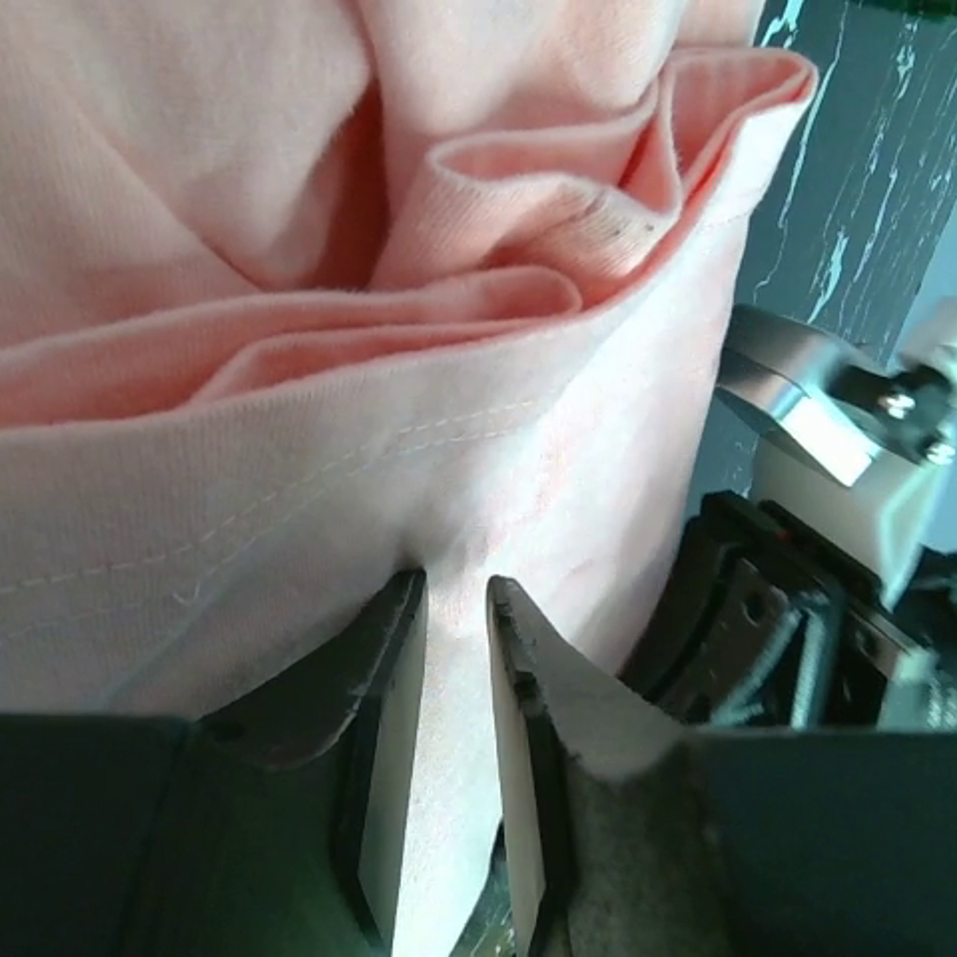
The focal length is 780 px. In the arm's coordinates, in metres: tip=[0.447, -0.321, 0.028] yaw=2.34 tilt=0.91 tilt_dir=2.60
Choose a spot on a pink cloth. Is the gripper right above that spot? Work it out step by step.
Pink cloth: pixel (218, 240)
Spot straight below the gripper: (449, 586)
Error right in the picture ≈ -0.032 m
Error up in the picture ≈ 0.075 m
Picture right, in the arm's axes = (cos(yaw), sin(yaw)) = (cos(2.34), sin(2.34)) = (-0.696, 0.718)
Picture up, in the arm's axes = (-sin(yaw), cos(yaw)) = (-0.718, -0.696)
Move = error right · picture right + error up · picture up = -0.032 · (-0.696, 0.718) + 0.075 · (-0.718, -0.696) = (-0.032, -0.075) m
Target = tip + move = (0.447, -0.321) + (-0.032, -0.075) = (0.415, -0.396) m
Length of the move = √((-0.032)² + (-0.075)²) = 0.082 m
Lined up (within 0.02 m)? 0.082 ≥ 0.02, so no
